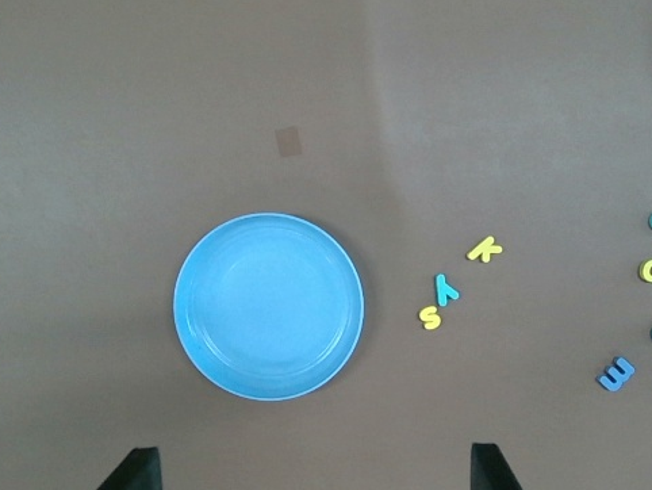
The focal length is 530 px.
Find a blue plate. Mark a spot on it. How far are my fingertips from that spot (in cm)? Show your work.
Where the fingertips would meet: at (319, 456), depth ≈ 16.4 cm
Blue plate: at (268, 298), depth ≈ 56.7 cm
Ahead = object depth - fingertip depth = 56.7 - 16.4 = 40.3 cm
Right of the fingertips ≈ -8.0 cm
Down from the fingertips ≈ -1.8 cm
Straight-line distance = √(ahead² + right² + down²) = √(40.3² + (-8.0)² + (-1.8)²) = 41.1 cm
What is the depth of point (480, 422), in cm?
58.7
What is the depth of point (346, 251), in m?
0.568
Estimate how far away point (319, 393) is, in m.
0.581
